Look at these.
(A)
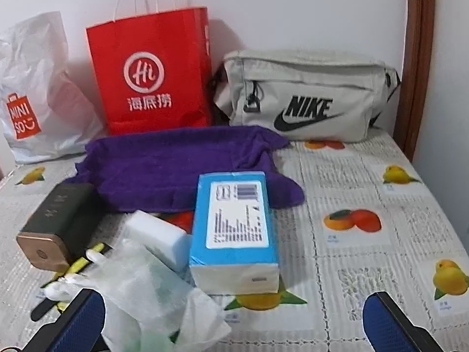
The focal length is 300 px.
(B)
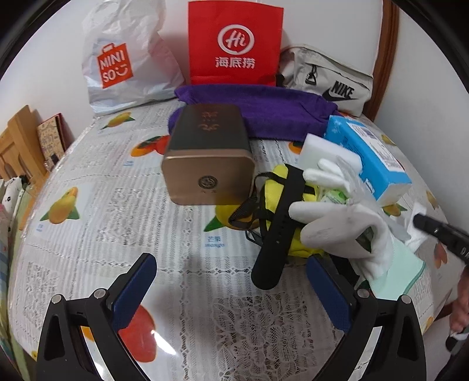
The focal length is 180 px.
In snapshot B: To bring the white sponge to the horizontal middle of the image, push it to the left.
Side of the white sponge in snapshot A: left.
